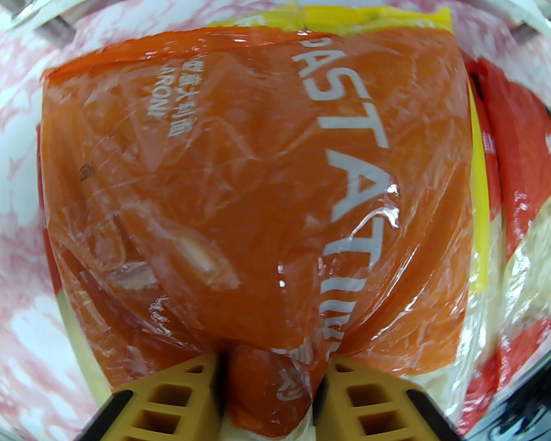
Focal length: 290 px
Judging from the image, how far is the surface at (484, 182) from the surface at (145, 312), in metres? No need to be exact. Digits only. 0.15
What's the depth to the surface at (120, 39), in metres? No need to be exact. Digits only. 0.15
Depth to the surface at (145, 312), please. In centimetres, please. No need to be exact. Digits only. 8
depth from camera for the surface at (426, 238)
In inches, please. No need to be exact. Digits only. 3
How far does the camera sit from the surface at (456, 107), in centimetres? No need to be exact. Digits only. 9
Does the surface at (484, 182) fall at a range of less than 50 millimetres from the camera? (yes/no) no
